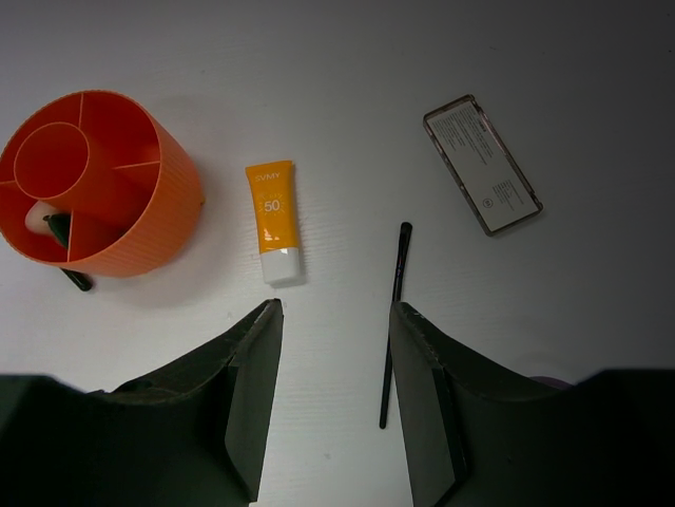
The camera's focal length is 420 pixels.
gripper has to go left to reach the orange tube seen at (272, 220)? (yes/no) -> Yes
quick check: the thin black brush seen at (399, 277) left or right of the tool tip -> Right
